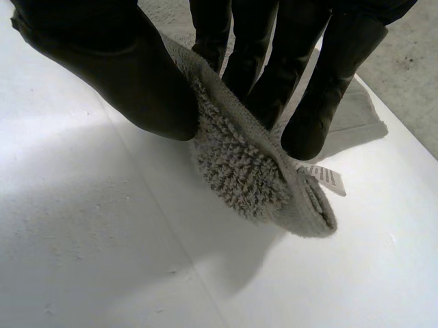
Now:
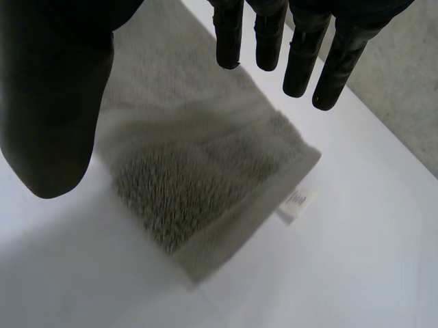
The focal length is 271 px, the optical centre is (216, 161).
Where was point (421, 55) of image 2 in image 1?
out of view
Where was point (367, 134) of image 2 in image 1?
[435, 185]
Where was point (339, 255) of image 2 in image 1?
out of view
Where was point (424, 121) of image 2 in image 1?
out of view
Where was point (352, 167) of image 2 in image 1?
[427, 224]
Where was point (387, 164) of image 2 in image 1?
out of view
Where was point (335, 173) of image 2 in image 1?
[411, 233]
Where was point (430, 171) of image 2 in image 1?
out of view
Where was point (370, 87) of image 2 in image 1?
[434, 131]
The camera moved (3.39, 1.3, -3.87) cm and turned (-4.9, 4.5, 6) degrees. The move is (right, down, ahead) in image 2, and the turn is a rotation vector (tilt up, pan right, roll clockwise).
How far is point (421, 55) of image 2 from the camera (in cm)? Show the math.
Same point in image 1: out of view, so can't triangulate
Estimated depth ≈ 47.8 cm
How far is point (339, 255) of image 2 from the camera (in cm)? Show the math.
Same point in image 1: out of view, so can't triangulate
Estimated depth ≈ 24.7 cm
